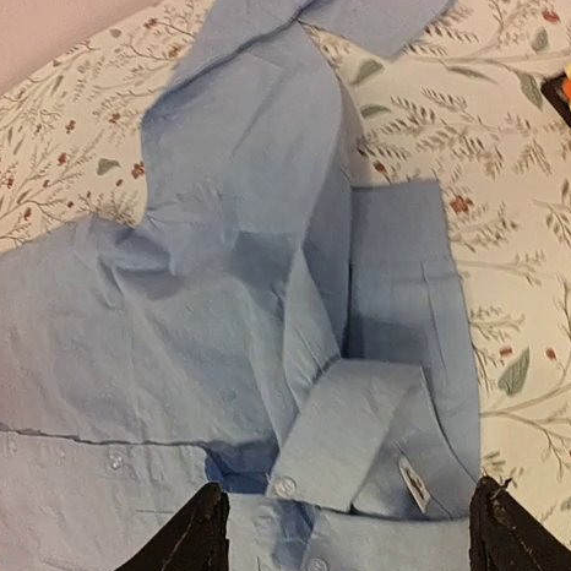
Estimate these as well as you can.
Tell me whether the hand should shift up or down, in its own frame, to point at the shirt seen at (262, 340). down
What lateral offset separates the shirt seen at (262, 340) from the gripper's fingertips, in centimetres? left by 5.4 cm
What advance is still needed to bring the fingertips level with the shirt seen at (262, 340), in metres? 0.173 m
